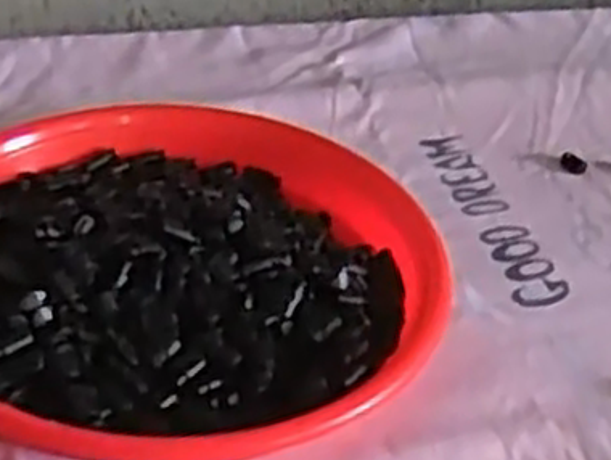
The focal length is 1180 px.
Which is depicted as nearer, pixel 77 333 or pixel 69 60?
pixel 77 333

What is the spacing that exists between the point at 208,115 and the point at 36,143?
0.094 meters

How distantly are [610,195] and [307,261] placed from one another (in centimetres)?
20.9

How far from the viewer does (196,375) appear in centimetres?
49.2

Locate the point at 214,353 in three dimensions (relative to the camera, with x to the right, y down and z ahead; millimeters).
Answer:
(-38, 52, 499)

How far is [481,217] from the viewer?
633mm

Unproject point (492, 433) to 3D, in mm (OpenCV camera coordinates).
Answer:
(80, 87, 504)

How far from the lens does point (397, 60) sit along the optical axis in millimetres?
768

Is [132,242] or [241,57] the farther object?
[241,57]

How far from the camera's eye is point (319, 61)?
759mm

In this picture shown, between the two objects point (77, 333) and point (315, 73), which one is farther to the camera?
point (315, 73)

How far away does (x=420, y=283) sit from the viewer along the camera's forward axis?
55.4 cm

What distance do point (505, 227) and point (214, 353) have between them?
0.662ft

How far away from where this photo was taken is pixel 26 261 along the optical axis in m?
0.515

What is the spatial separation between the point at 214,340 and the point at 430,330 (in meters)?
0.096

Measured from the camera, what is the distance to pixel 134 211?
0.552m

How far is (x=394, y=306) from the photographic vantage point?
54.7cm

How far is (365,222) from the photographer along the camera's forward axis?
601mm

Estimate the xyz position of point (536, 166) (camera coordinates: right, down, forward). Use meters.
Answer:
(0.134, -0.037, 0.682)

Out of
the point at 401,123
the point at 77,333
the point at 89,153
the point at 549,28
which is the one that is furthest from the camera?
the point at 549,28

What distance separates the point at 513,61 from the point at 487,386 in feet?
1.019

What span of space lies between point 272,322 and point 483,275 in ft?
0.436

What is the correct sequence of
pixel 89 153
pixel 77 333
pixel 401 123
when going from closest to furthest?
pixel 77 333 → pixel 89 153 → pixel 401 123
